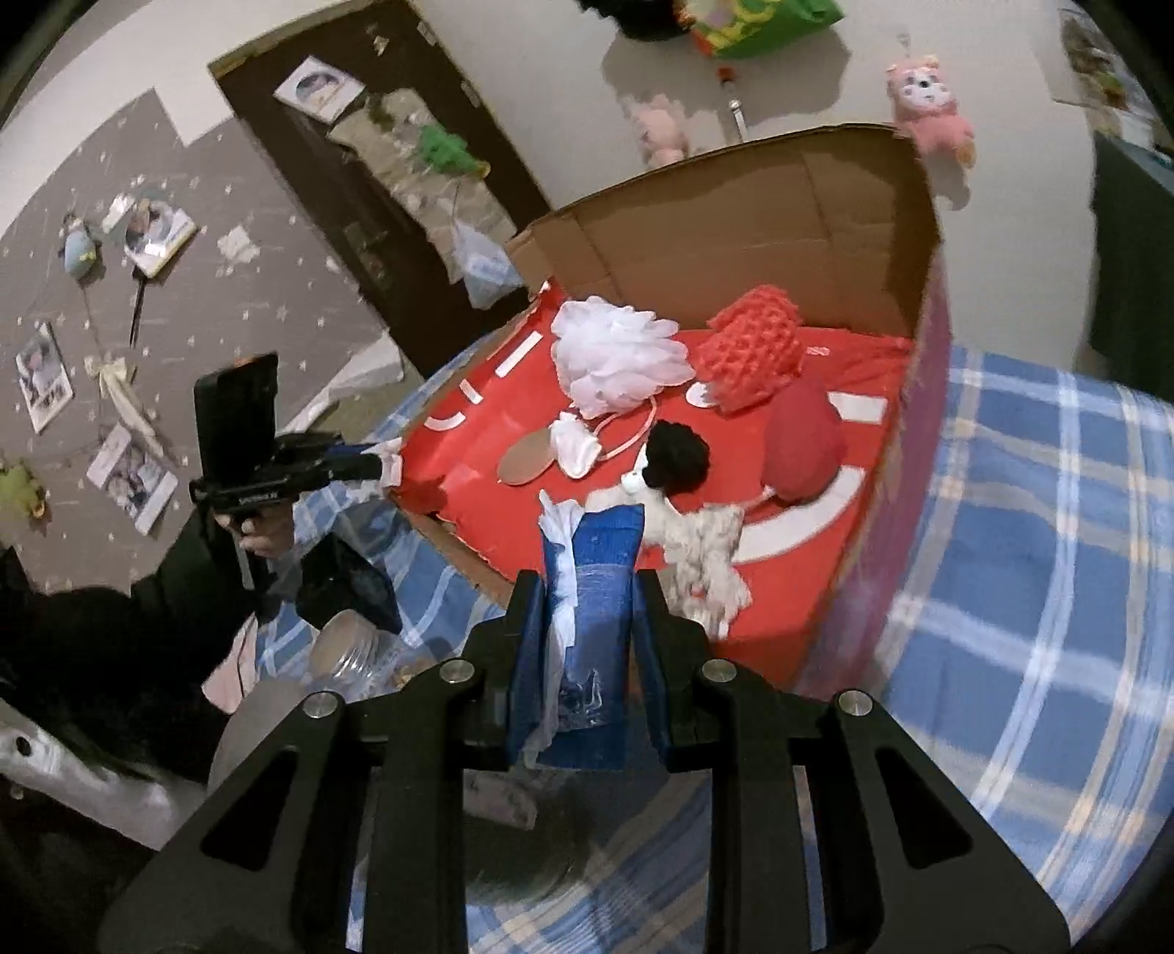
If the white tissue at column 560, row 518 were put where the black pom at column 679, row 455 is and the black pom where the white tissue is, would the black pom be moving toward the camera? Yes
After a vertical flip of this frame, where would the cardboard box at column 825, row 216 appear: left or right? Right
